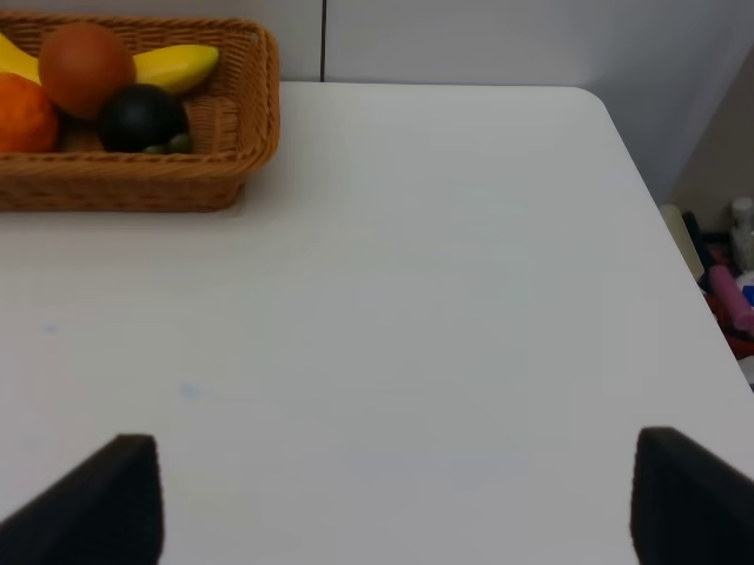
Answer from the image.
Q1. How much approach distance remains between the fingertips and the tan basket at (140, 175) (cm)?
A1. 35.5 cm

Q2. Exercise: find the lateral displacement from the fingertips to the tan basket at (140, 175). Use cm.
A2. 15.5 cm to the left

